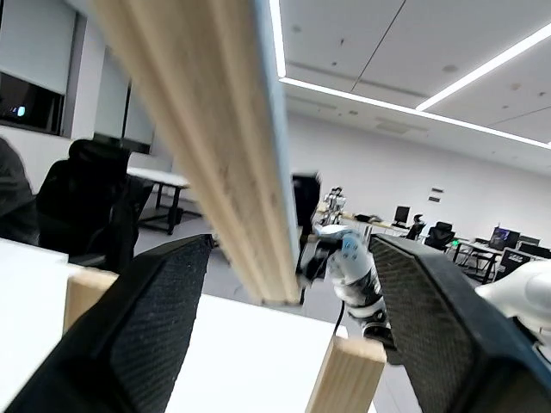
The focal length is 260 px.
The camera's distance to the surface at (195, 43) is greater than its distance to the surface at (523, 366) by 0.022 m.
The camera's distance to the surface at (8, 342) is greater than its distance to the surface at (152, 348) by 0.344 m.
From the lens, the surface at (175, 315) is about 0.072 m away.
The distance from the camera to the surface at (156, 20) is 0.062 m.
From the lens, the surface at (394, 332) is about 0.080 m away.
Taking depth into account, the surface at (152, 348) and the surface at (8, 342) are 0.558 m apart.
A string stretched from the surface at (195, 43) to the surface at (175, 315) would measure 0.071 m.
